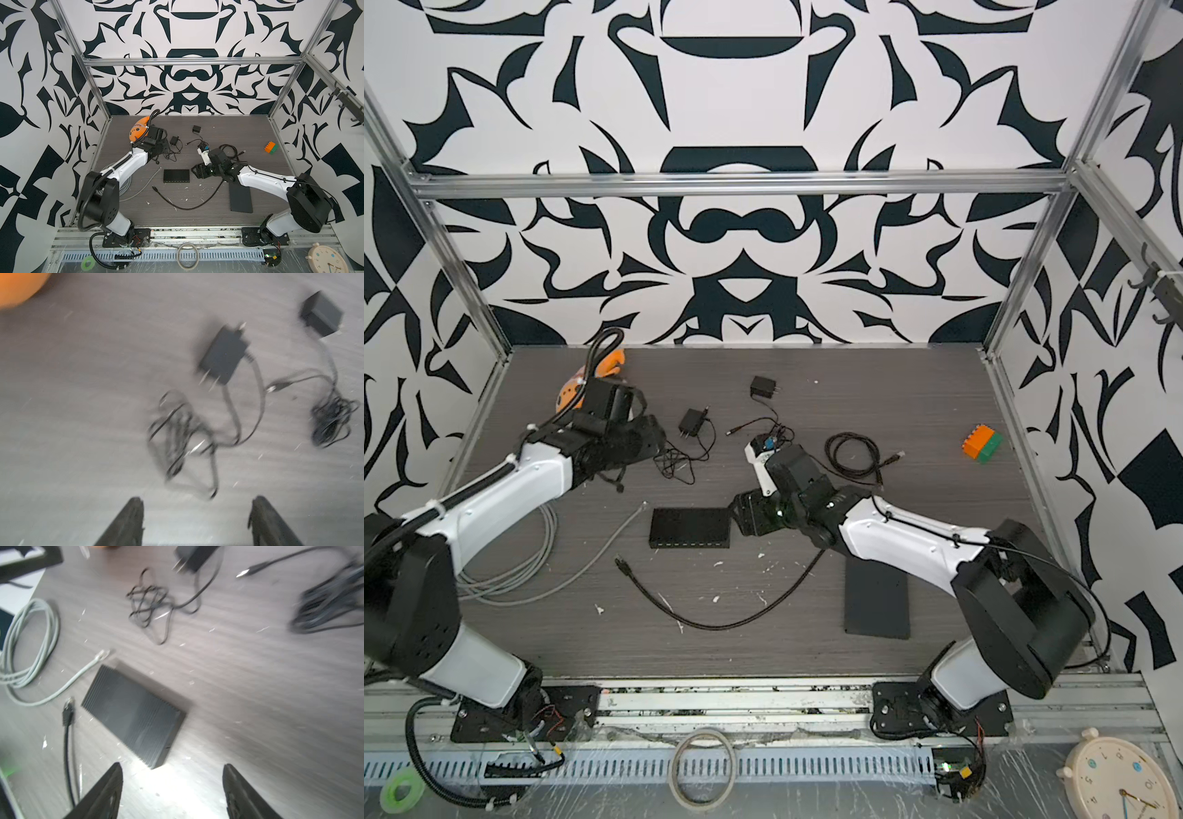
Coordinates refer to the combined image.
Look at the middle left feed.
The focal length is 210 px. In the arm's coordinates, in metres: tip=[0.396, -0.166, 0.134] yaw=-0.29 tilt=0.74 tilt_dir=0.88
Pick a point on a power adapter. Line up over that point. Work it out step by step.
Power adapter: pixel (224, 358)
Spot straight below the gripper: (151, 472)
Offset right in the picture ~ 0.073 m
Offset up in the picture ~ 0.112 m
Picture right, in the arm's axes = (cos(yaw), sin(yaw)) = (cos(-0.29), sin(-0.29)) = (0.958, -0.286)
Picture up, in the arm's axes = (-sin(yaw), cos(yaw)) = (0.286, 0.958)
Move = offset right * picture right + offset up * picture up = 0.073 * (0.958, -0.286) + 0.112 * (0.286, 0.958) = (0.102, 0.086) m
Target = tip + move = (0.396, -0.166) + (0.102, 0.086) = (0.498, -0.080) m
Distance to move = sqrt(0.102**2 + 0.086**2) = 0.133 m
Lined up before moving (within 0.02 m)? 0.133 >= 0.02, so no
